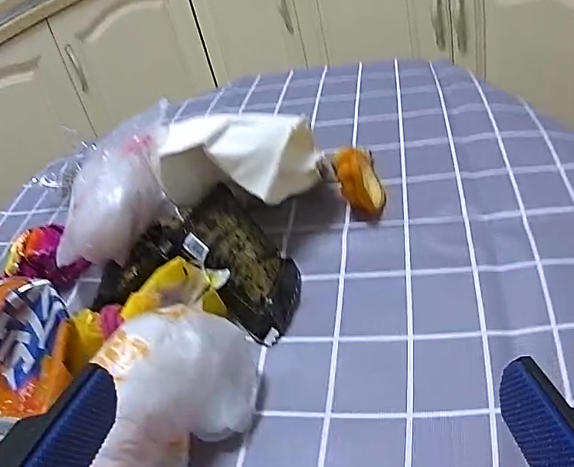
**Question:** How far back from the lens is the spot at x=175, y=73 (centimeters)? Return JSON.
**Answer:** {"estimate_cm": 134}

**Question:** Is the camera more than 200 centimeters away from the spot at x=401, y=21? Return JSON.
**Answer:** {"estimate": false}

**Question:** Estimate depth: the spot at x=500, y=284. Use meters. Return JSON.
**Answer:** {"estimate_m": 0.21}

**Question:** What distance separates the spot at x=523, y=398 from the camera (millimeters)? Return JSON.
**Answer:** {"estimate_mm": 95}

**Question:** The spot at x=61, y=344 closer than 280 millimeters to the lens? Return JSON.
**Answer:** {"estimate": true}

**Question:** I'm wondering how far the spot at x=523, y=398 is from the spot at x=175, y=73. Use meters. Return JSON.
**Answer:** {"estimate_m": 1.40}

